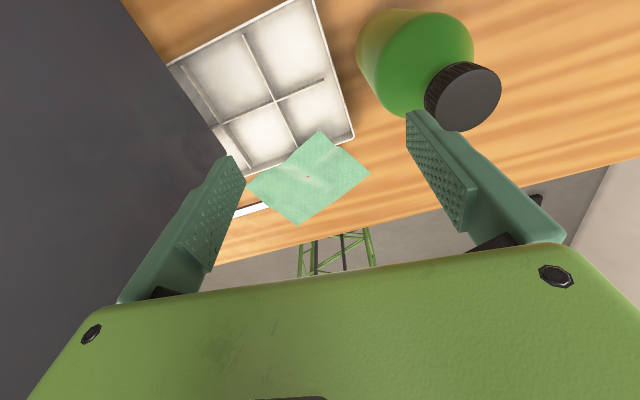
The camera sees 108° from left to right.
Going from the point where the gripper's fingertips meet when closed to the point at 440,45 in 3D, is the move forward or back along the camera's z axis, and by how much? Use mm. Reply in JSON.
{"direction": "forward", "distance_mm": 26}

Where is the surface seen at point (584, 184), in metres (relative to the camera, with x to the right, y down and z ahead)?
(1.584, -0.093, 1.398)

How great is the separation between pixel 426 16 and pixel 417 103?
68mm

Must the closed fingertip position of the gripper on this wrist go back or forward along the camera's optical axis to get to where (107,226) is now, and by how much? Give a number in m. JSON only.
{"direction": "forward", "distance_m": 0.061}

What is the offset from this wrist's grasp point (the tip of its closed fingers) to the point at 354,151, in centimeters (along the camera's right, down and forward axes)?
(6.6, -6.1, 29.5)

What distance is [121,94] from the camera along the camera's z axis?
9.25 inches

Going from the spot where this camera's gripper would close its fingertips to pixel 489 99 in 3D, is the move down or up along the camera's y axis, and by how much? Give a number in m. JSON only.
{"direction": "up", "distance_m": 0.033}

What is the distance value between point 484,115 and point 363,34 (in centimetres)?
20.8

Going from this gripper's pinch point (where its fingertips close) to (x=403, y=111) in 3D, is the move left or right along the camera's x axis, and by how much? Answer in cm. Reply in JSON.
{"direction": "right", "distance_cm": 7.7}

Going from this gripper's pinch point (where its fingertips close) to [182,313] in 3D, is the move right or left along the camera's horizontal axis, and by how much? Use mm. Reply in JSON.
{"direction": "left", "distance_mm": 29}

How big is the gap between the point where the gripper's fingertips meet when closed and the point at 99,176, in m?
0.203

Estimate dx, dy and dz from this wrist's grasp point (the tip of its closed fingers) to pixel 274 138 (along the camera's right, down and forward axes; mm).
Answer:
(-80, -80, 274)

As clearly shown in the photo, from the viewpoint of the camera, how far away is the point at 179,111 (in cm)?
29.7

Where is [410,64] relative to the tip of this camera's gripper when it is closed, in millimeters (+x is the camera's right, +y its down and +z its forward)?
(71, -74, 36)

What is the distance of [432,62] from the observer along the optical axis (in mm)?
168

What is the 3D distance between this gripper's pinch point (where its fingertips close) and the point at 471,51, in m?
0.150

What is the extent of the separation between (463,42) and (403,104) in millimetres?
57

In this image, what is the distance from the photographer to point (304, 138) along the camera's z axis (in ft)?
1.368

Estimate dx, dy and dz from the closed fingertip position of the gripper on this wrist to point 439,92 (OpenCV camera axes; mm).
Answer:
(76, -37, 3)

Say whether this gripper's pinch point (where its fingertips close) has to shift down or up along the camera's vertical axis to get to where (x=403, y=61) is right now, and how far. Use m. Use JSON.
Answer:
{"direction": "up", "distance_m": 0.079}
